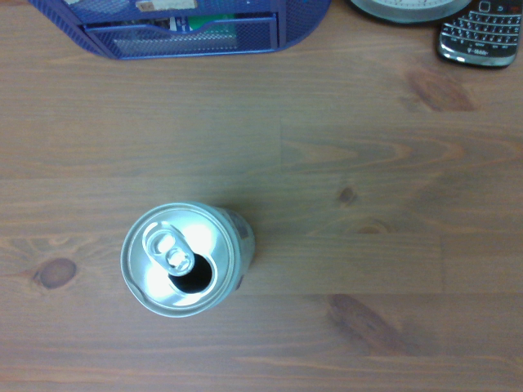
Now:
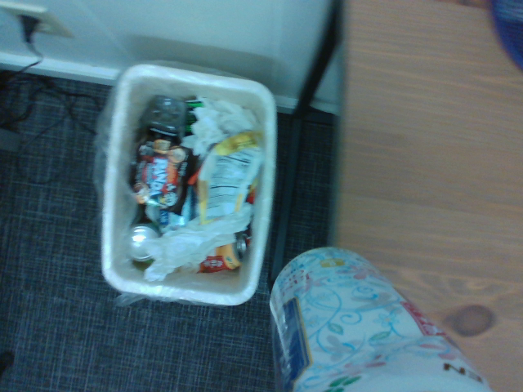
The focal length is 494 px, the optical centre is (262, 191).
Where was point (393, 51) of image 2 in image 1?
out of view
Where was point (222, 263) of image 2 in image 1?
hidden
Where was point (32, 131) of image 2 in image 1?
out of view
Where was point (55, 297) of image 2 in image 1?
out of view
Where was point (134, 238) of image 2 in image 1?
hidden
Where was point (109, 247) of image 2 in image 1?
out of view
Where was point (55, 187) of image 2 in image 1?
out of view
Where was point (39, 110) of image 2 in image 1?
out of view
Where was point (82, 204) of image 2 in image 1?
out of view
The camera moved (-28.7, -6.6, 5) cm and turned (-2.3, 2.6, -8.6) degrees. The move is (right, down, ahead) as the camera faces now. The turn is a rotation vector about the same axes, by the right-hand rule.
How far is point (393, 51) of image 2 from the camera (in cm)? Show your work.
Same point in image 1: out of view, so can't triangulate
Depth: about 33.0 cm
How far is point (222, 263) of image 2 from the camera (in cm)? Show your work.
Same point in image 1: hidden, so can't triangulate
Depth: about 83.8 cm
